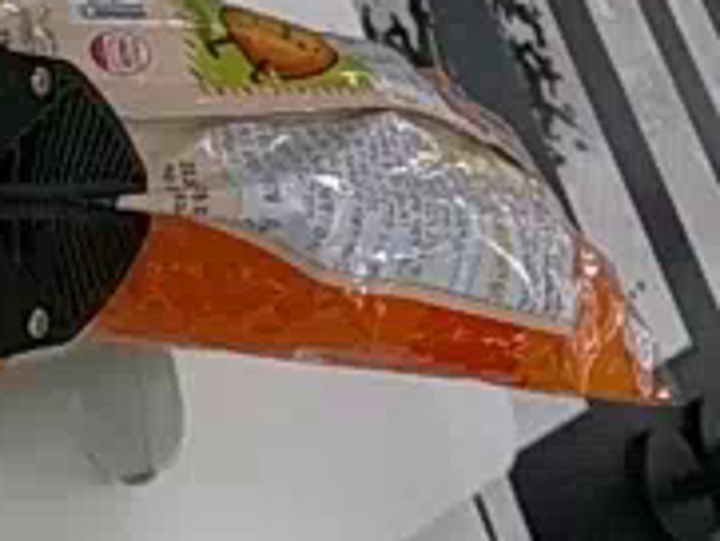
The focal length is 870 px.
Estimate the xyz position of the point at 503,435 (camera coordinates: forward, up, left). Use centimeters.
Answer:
(57.2, -10.7, -9.4)

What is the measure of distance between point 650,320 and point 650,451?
462mm

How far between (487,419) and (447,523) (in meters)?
0.070

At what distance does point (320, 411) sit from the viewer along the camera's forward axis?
1.539 ft

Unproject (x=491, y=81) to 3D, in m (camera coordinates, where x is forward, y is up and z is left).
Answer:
(2.296, 0.515, -0.357)

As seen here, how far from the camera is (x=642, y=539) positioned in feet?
6.772

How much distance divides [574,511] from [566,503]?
0.102 ft

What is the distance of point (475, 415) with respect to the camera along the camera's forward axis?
0.559 m

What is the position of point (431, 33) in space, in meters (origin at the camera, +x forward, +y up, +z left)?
(2.170, 0.609, -0.185)

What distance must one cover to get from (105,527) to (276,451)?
96mm

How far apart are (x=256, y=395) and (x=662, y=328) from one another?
7.457ft

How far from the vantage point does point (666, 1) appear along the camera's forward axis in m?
3.690

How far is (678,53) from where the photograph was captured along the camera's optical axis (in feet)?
11.643

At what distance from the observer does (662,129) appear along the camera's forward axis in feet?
10.149

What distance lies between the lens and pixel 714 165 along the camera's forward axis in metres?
3.360

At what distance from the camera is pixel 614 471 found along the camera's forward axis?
2.071 meters

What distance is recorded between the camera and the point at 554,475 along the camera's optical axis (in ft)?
6.251
